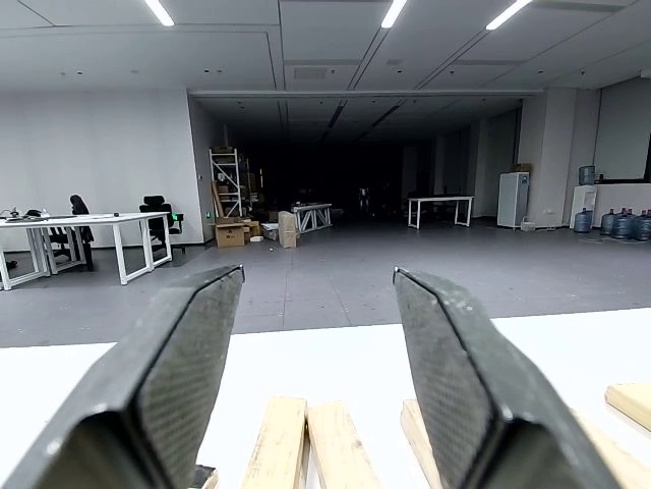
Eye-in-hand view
Is the surface at <314, 440> out past 100 millimetres from the camera?
[1] Yes
[2] No
Answer: [1]
Is the surface at <243, 402> out past 100 millimetres from the camera?
[1] Yes
[2] No
Answer: [1]
Is the surface at <281, 385> out past 200 millimetres from the camera?
[1] Yes
[2] No
Answer: [1]
Is the surface at <362, 412> out past 100 millimetres from the camera?
[1] Yes
[2] No
Answer: [1]
Is the surface at <418, 470> out past 100 millimetres from the camera?
[1] Yes
[2] No
Answer: [1]
Is the surface at <289, 414> out past 100 millimetres from the camera?
[1] Yes
[2] No
Answer: [1]
Report the point-to-point distance between the surface at <243, 402> and the surface at <314, 440>.
[1] 106 millimetres
[2] 156 millimetres
Answer: [1]
If you stretched a string from the surface at <362, 412> straight to the surface at <485, 344>, how long would it be?
[1] 264 millimetres
[2] 134 millimetres
Answer: [1]
